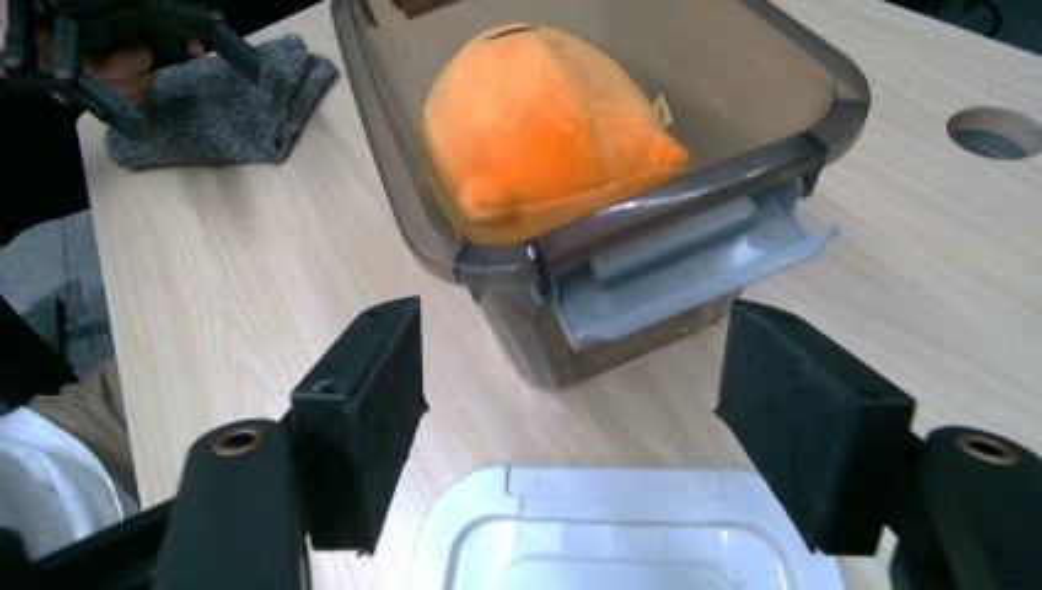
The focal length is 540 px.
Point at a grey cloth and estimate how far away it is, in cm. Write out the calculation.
Location: (227, 119)
Opposite edges: (106, 146), (327, 87)
Size in pixels = sqrt((327 - 106)^2 + (146 - 87)^2) = 229 px
Real size ≈ 18.0 cm
Depth = focal length * real size / size in pixels = 540 * 18.0 / 229 = 42.4 cm
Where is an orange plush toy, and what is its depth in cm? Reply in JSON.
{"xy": [549, 141], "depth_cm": 23.0}
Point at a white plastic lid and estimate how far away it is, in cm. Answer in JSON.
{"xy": [529, 527], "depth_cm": 23.4}
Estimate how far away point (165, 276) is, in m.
0.367
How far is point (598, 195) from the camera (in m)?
0.236
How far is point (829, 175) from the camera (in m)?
0.322
